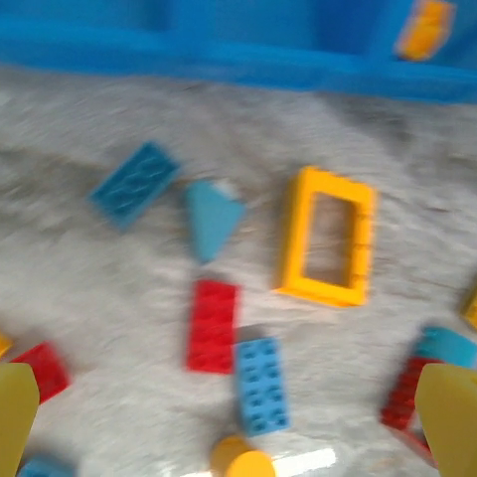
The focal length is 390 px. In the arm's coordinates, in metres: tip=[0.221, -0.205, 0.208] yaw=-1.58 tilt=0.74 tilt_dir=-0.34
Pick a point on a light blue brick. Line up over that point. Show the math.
Light blue brick: pixel (259, 384)
Where the gripper would land: (146, 353)
Gap right in the image ≈ 0.077 m
Gap up in the image ≈ -0.020 m
Image right, in the arm's axes = (cos(yaw), sin(yaw)) = (cos(-1.58), sin(-1.58)) = (-0.009, -1.000)
Image up, in the arm's axes = (-sin(yaw), cos(yaw)) = (1.000, -0.009)
Move = gap right × image right + gap up × image up = 0.077 × (-0.009, -1.000) + (-0.020) × (1.000, -0.009) = (-0.021, -0.077) m
New position = tip + move = (0.221, -0.205) + (-0.021, -0.077) = (0.200, -0.282) m
Length of the move = √((-0.021)² + (-0.077)²) = 0.080 m
Lined up before the move (within 0.02 m)? 0.080 ≥ 0.02, so no
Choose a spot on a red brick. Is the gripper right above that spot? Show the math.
Red brick: pixel (212, 326)
Where the gripper would land: (146, 353)
Gap right in the image ≈ 0.043 m
Gap up in the image ≈ 0.018 m
Image right, in the arm's axes = (cos(yaw), sin(yaw)) = (cos(-1.58), sin(-1.58)) = (-0.009, -1.000)
Image up, in the arm's axes = (-sin(yaw), cos(yaw)) = (1.000, -0.009)
Move = gap right × image right + gap up × image up = 0.043 × (-0.009, -1.000) + 0.018 × (1.000, -0.009) = (0.018, -0.043) m
New position = tip + move = (0.221, -0.205) + (0.018, -0.043) = (0.239, -0.248) m
Length of the move = √(0.018² + (-0.043)²) = 0.047 m
Lined up (within 0.02 m)? 0.047 ≥ 0.02, so no
